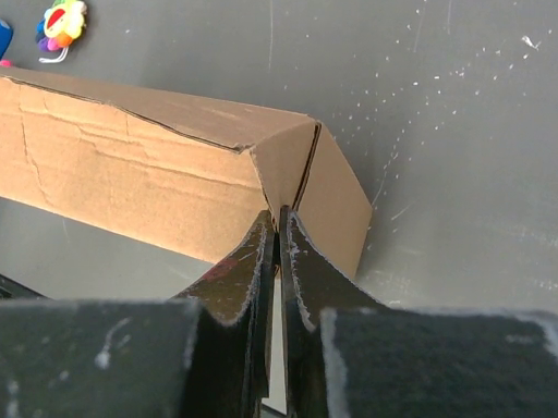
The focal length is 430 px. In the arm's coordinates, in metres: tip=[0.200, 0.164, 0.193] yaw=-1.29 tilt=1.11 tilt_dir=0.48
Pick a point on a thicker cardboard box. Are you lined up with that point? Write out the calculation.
Thicker cardboard box: at (170, 170)
Going straight down, the gripper lands at: (335, 226)
Error right in the picture ≈ -0.044 m
Error up in the picture ≈ 0.019 m
Picture right, in the arm's axes = (cos(yaw), sin(yaw)) = (cos(-1.29), sin(-1.29)) = (0.277, -0.961)
Picture up, in the arm's axes = (-sin(yaw), cos(yaw)) = (0.961, 0.277)
Move = error right * picture right + error up * picture up = -0.044 * (0.277, -0.961) + 0.019 * (0.961, 0.277) = (0.006, 0.048) m
Goal = tip + move = (0.200, 0.164) + (0.006, 0.048) = (0.206, 0.212) m
Distance to move = sqrt(0.006^2 + 0.048^2) = 0.048 m
Lined up (within 0.02 m)? 0.048 >= 0.02, so no
